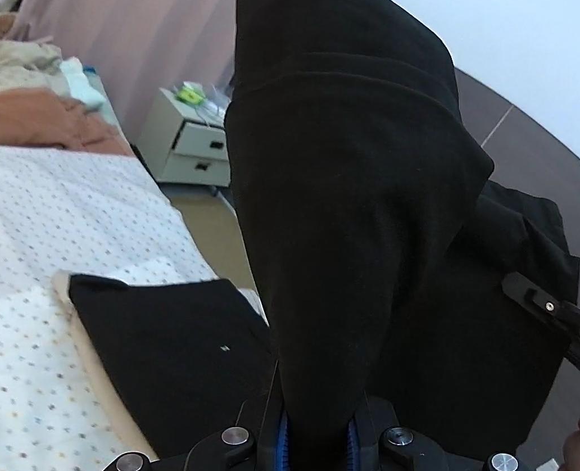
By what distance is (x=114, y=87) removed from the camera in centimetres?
133.7

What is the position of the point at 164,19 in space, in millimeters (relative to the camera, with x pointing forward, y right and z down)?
(1245, -561, -972)

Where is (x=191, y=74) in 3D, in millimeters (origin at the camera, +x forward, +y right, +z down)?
(1523, -485, -798)

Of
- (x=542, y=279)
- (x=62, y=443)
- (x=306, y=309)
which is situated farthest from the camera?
(x=62, y=443)

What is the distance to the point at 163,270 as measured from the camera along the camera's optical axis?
0.579 meters

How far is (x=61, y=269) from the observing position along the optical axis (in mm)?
454

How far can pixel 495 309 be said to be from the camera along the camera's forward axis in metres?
0.181

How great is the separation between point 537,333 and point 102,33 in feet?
5.431

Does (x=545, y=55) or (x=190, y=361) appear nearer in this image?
(x=190, y=361)

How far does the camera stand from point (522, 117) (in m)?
0.900

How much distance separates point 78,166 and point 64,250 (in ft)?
0.925

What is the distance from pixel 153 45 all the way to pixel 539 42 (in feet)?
5.058

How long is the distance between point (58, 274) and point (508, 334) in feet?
1.806

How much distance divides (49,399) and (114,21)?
1.463m

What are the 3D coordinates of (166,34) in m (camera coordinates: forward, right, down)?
(1.299, -0.561, -0.917)

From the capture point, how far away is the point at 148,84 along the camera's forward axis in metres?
1.424

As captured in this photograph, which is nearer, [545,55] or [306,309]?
[306,309]

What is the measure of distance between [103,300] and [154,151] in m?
1.254

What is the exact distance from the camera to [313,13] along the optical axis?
8.8 cm

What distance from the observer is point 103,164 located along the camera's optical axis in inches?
28.93

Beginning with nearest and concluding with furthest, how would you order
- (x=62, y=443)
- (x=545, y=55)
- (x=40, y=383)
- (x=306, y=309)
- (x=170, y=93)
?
(x=306, y=309), (x=62, y=443), (x=40, y=383), (x=545, y=55), (x=170, y=93)

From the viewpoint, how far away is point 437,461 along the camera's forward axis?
0.054 m

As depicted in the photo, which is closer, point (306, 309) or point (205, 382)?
point (306, 309)
